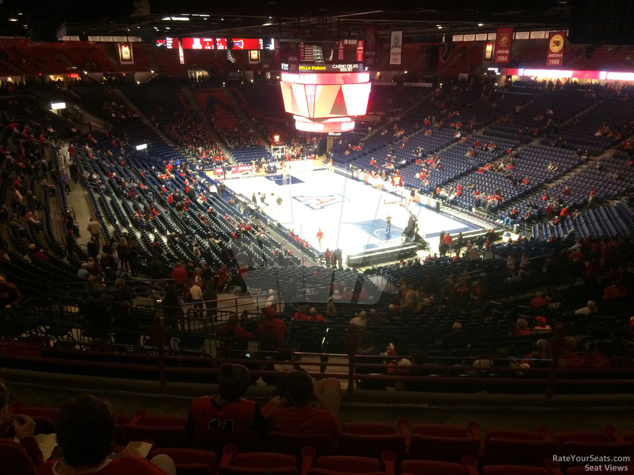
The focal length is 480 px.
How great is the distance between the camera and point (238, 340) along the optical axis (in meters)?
6.83

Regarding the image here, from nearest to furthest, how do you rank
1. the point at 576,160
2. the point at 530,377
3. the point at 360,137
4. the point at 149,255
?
the point at 530,377, the point at 149,255, the point at 576,160, the point at 360,137

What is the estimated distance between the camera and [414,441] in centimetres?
365

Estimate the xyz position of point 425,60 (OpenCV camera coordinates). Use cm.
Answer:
(982, -1607, 4306)

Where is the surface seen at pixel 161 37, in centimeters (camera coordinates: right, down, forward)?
(-876, -1133, 2681)

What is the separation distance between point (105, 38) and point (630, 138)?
3216 centimetres

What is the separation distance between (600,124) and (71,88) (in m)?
37.0

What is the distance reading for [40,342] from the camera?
5.73m

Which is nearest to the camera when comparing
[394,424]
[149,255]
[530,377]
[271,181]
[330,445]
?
[330,445]

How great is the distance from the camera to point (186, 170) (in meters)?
29.5

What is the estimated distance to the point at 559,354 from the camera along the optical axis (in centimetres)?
494

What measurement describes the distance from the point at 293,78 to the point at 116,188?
1123 centimetres

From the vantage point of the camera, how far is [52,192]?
1889 centimetres

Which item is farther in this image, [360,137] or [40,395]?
[360,137]

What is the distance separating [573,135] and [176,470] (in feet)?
97.7

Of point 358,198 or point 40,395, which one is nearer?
point 40,395

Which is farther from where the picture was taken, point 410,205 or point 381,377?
point 410,205

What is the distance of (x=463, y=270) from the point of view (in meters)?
14.0

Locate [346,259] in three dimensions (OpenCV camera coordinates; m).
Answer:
(1.24, 0.90, 19.91)

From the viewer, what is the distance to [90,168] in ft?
75.0

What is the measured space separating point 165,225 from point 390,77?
34361 millimetres

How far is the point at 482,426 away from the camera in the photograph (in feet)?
15.6

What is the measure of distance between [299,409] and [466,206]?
2393 centimetres
